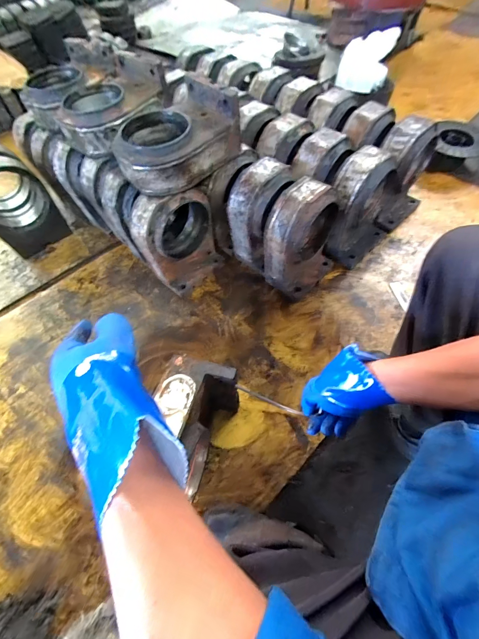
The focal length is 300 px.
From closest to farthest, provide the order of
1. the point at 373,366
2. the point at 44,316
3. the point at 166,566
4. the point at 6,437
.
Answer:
the point at 166,566
the point at 373,366
the point at 6,437
the point at 44,316

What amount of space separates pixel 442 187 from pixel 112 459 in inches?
61.62

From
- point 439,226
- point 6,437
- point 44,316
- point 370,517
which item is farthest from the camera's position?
point 439,226

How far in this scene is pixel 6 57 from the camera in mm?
1582

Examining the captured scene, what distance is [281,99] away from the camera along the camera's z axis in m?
1.10

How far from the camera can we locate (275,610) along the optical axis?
0.18 meters

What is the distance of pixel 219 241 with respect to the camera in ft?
3.44

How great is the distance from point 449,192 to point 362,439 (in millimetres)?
1124

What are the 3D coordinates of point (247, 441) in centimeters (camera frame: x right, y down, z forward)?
(2.1, 29.9, 73.2)

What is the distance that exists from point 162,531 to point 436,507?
11.15 inches

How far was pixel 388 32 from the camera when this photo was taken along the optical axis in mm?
1318

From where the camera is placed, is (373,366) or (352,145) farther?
(352,145)

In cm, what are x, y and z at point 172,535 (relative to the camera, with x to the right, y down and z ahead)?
(-4.3, 14.0, 19.2)

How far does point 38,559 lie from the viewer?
0.63m

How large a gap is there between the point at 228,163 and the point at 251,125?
0.968 ft

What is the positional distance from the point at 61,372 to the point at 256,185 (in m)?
0.69

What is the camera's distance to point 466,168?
4.281ft

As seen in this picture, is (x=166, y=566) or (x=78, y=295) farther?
(x=78, y=295)

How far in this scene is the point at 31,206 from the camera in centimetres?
104.2

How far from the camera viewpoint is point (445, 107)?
5.850ft

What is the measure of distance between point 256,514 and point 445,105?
7.911 ft

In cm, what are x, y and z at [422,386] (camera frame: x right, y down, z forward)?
(24.9, 9.2, 40.6)

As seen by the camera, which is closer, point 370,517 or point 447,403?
point 447,403
